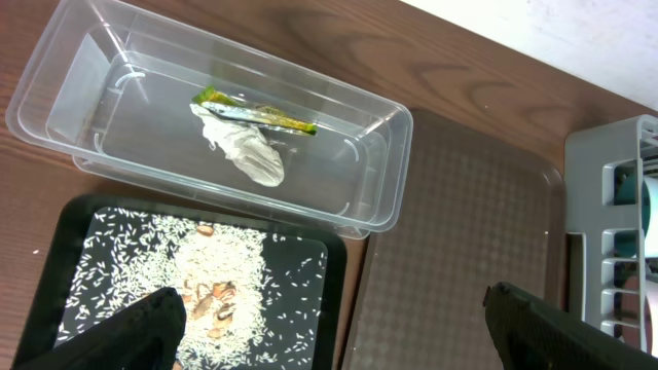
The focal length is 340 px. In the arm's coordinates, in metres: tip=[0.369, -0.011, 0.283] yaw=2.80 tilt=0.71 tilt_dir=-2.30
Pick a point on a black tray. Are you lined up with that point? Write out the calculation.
Black tray: at (46, 311)
Where the gripper would land if it went straight down: (247, 263)
Offset right in the image ≈ -0.175 m
Offset up in the image ≈ -0.043 m
Image right, in the arm's axes = (cos(yaw), sin(yaw)) = (cos(2.80), sin(2.80)) = (-0.942, 0.335)
Image up, in the arm's axes = (-sin(yaw), cos(yaw)) = (-0.335, -0.942)
Move = offset right · image right + offset up · image up = -0.175 · (-0.942, 0.335) + (-0.043) · (-0.335, -0.942) = (0.179, -0.018) m
Goal = tip + move = (0.369, -0.011) + (0.179, -0.018) = (0.548, -0.029) m
Distance to move = √(0.179² + (-0.018)²) = 0.180 m
Lined up (within 0.02 m)? 0.180 ≥ 0.02, so no
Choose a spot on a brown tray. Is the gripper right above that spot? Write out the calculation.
Brown tray: at (476, 236)
Where the gripper would land if it went straight down: (247, 263)
Offset right in the image ≈ 0.305 m
Offset up in the image ≈ 0.036 m
Image right, in the arm's axes = (cos(yaw), sin(yaw)) = (cos(2.80), sin(2.80)) = (-0.942, 0.335)
Image up, in the arm's axes = (-sin(yaw), cos(yaw)) = (-0.335, -0.942)
Move = offset right · image right + offset up · image up = 0.305 · (-0.942, 0.335) + 0.036 · (-0.335, -0.942) = (-0.299, 0.068) m
Goal = tip + move = (0.369, -0.011) + (-0.299, 0.068) = (0.070, 0.057) m
Distance to move = √((-0.299)² + 0.068²) = 0.307 m
Lined up (within 0.02 m)? 0.307 ≥ 0.02, so no
